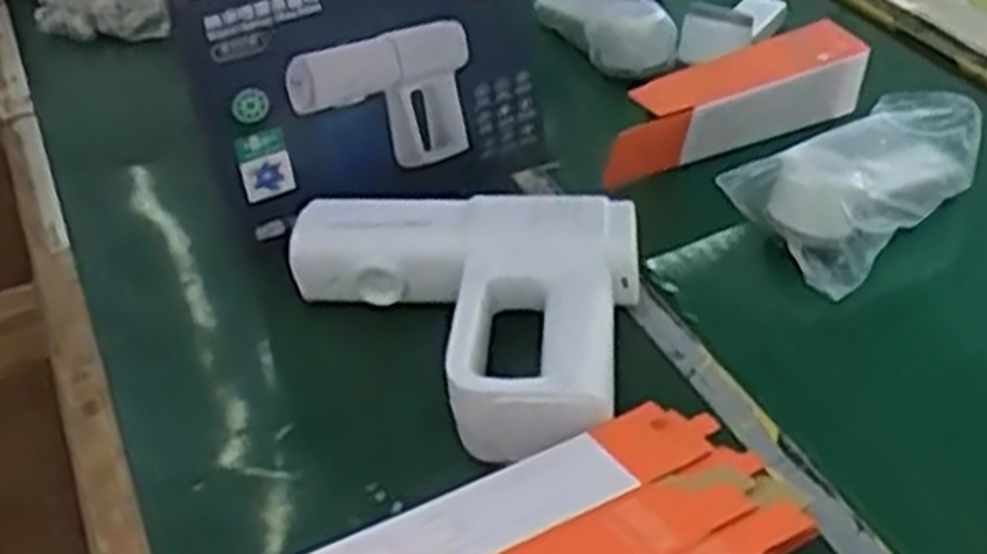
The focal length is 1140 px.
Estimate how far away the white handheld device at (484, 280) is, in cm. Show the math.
Edges: (292, 278), (640, 278)
Actual size ≈ 20.4 cm
Apparent size = 640 − 292 = 348 px
Depth = focal length × actual size / apparent size = 1140 × 20.4 / 348 = 66.8 cm
